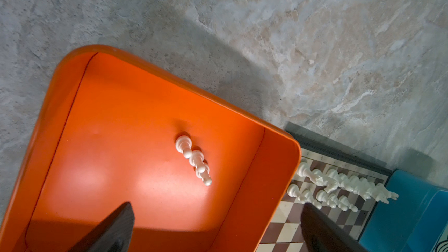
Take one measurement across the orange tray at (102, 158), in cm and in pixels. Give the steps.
True span ~ 18.6 cm
Opposite edges: (28, 146), (265, 228)
Span in pixels = sqrt((265 - 28)**2 + (228 - 146)**2) = 251 px
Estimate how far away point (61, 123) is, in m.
0.125
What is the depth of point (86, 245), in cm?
6.5
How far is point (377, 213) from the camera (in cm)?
36.5
